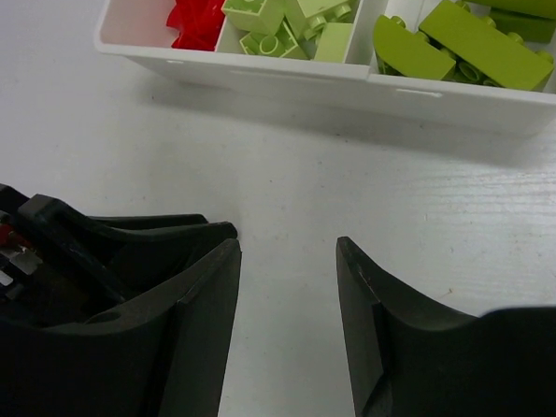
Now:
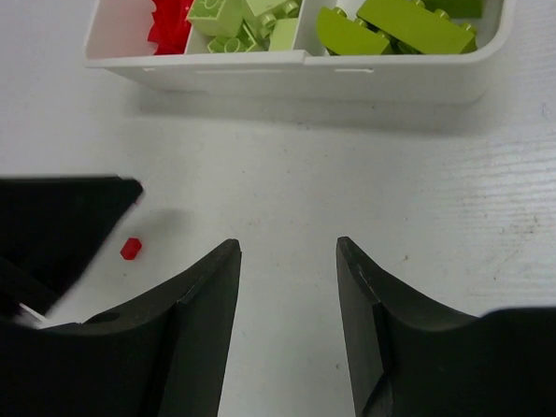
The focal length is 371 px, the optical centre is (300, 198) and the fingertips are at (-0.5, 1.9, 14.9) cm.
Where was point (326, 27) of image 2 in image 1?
[384, 38]
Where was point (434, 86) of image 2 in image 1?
[502, 118]
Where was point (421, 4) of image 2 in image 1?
[493, 24]
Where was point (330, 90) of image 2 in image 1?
[379, 105]
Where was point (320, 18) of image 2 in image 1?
[378, 27]
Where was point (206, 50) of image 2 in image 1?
[241, 48]
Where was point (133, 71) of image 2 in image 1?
[154, 61]
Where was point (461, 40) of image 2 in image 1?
[538, 71]
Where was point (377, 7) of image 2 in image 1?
[445, 22]
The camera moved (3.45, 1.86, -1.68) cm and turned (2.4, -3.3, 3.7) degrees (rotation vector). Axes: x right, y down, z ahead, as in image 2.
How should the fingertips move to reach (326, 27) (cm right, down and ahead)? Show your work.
Match in image 1: (384, 38)
Lens distortion: small
Without the rotation = (384, 38) rotated by (-2.4, 3.3, -3.7) degrees = (395, 48)
Disparity in x = 395 − 326 = 69 px
Pixels from centre = 395 − 300 = 95 px
Depth = (focal length × move right − pixels from centre × move ahead) ÷ disparity = (371 × 3.45 − 95 × (-1.68)) ÷ 69 = (1279.95 − (-159.6)) ÷ 69 = 1439.55 ÷ 69 = 20.9 cm
Right of the camera = (x − centre x) × depth ÷ focal length = (326 − 300) × 20.9 ÷ 371 = 1.5 cm
Down from the camera = (y − centre y) × depth ÷ focal length = (27 − 198) × 20.9 ÷ 371 = -9.6 cm
From the fingertips = (right, down, depth) − fingertips = (1.5, -9.6, 20.9) − (-0.5, 1.9, 14.9) = (2.0, -11.5, 6.0) cm
If I closed now, would that point be between the fingertips? no
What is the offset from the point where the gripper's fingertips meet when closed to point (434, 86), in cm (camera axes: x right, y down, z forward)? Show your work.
Match in image 1: (502, 118)
Lens distortion: small
Without the rotation = (502, 118) rotated by (-2.4, 3.3, -3.7) degrees = (523, 118)
Disparity in x = 523 − 434 = 89 px
Pixels from centre = 523 − 300 = 223 px
Depth = (focal length × move right − pixels from centre × move ahead) ÷ disparity = (371 × 3.45 − 223 × (-1.68)) ÷ 89 = (1279.95 − (-374.64)) ÷ 89 = 1654.59 ÷ 89 = 18.6 cm
Right of the camera = (x − centre x) × depth ÷ focal length = (434 − 300) × 18.6 ÷ 371 = 6.7 cm
Down from the camera = (y − centre y) × depth ÷ focal length = (86 − 198) × 18.6 ÷ 371 = -5.6 cm
From the fingertips = (right, down, depth) − fingertips = (6.7, -5.6, 18.6) − (-0.5, 1.9, 14.9) = (7.2, -7.5, 3.7) cm
If I closed now, would that point be between the fingertips? no
